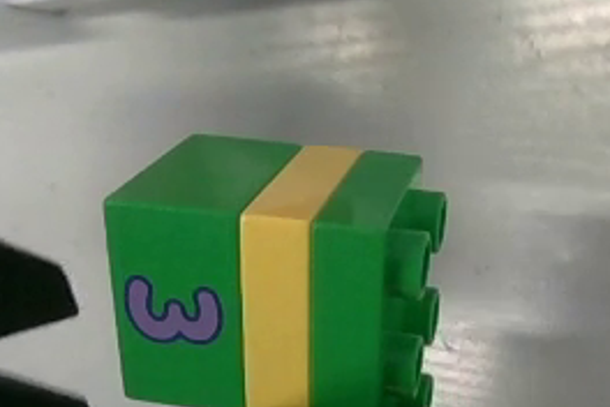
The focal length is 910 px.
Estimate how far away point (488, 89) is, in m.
0.211
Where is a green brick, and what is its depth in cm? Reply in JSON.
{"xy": [174, 220], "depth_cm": 12.1}
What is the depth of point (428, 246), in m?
0.125
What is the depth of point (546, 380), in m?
0.215
